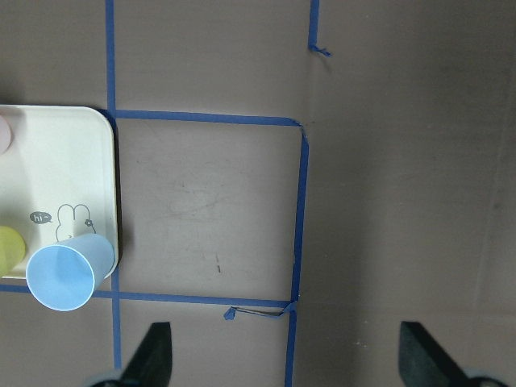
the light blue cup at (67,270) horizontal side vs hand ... left
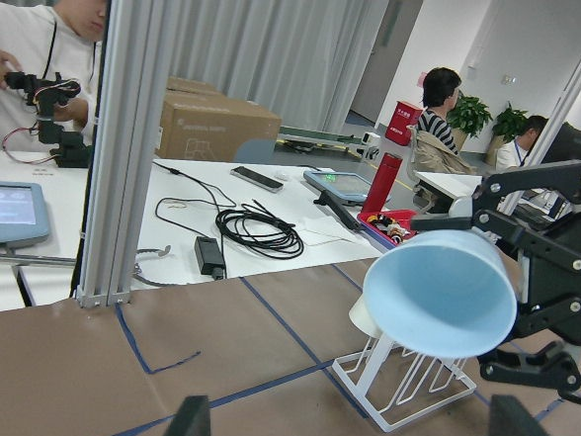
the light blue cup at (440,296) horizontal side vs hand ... right
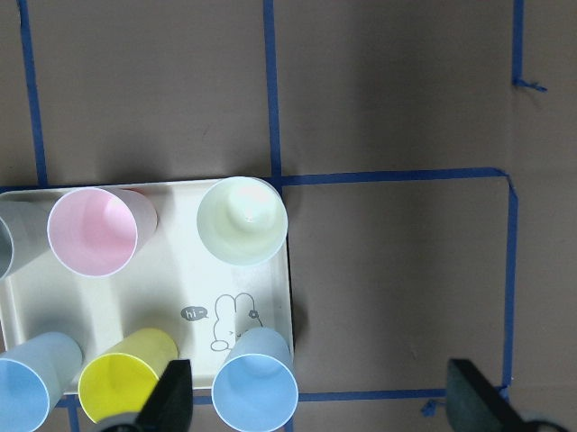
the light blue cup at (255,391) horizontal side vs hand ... left
